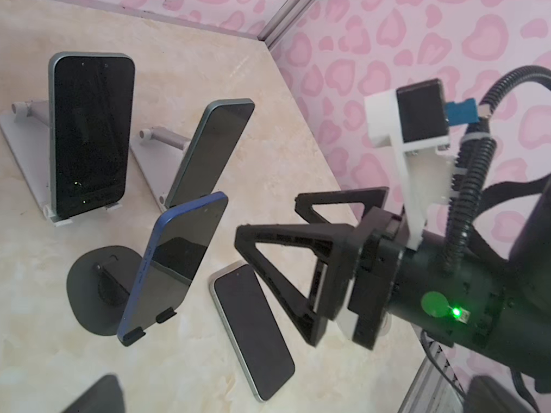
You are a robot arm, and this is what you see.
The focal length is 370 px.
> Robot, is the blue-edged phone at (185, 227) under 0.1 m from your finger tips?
No
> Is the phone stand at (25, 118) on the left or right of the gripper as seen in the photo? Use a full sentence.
Aligning the TCP with the phone stand at (25, 118) requires a shift to the left.
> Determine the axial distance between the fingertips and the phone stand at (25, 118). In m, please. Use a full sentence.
The remaining forward travel before the fingers are even with the phone stand at (25, 118) is 0.300 m.
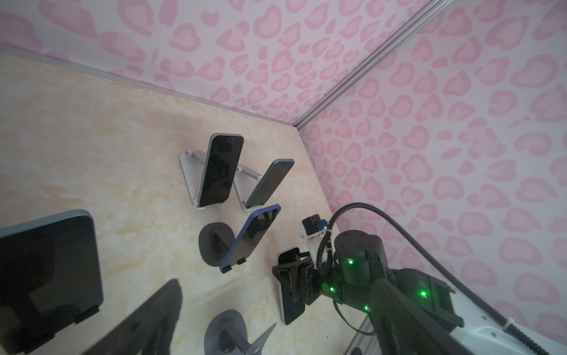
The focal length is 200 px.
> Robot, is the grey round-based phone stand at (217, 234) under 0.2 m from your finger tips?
No
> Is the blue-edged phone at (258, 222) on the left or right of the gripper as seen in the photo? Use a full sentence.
Aligning the TCP with the blue-edged phone at (258, 222) requires a shift to the left.
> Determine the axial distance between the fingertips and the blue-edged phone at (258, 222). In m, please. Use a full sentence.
The remaining forward travel before the fingers are even with the blue-edged phone at (258, 222) is 0.192 m.
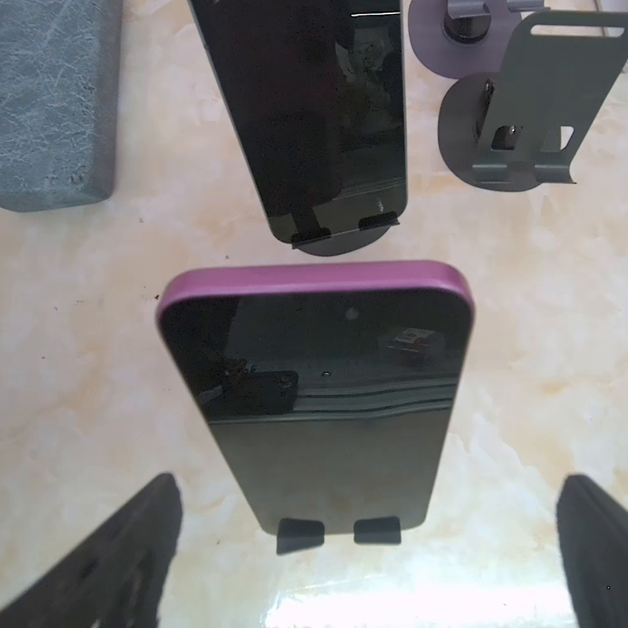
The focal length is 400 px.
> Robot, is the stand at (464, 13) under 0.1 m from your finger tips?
No
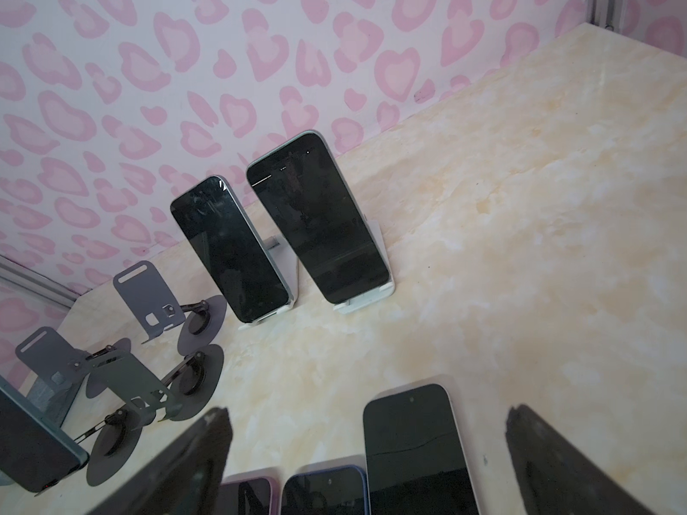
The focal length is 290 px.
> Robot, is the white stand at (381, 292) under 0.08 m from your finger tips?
No
